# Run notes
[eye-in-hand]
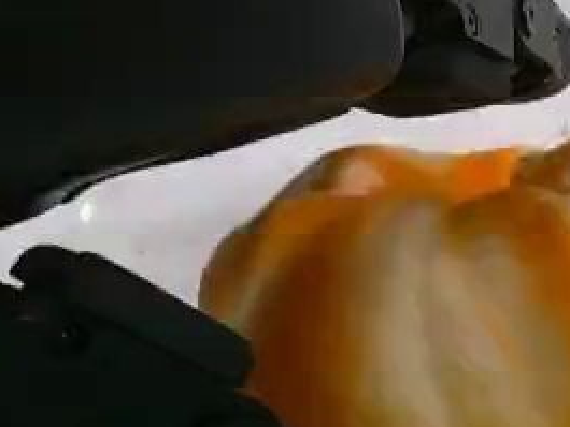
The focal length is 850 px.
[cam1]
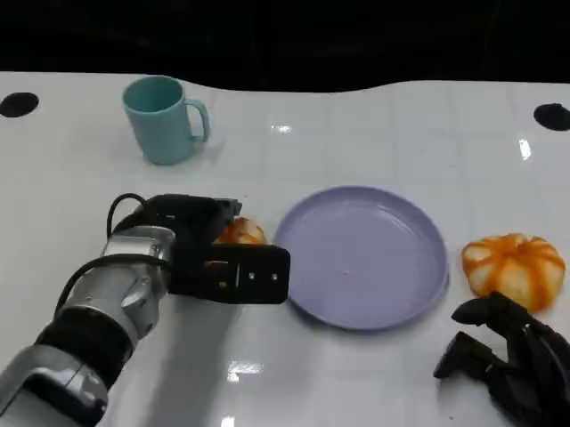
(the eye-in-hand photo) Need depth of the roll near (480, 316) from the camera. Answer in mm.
roughly 134 millimetres
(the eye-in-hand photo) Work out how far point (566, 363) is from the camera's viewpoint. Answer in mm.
roughly 134 millimetres
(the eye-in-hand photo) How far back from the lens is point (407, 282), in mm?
roughly 137 millimetres
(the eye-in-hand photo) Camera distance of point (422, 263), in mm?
roughly 139 millimetres
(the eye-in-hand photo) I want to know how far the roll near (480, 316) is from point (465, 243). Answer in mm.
roughly 13 millimetres
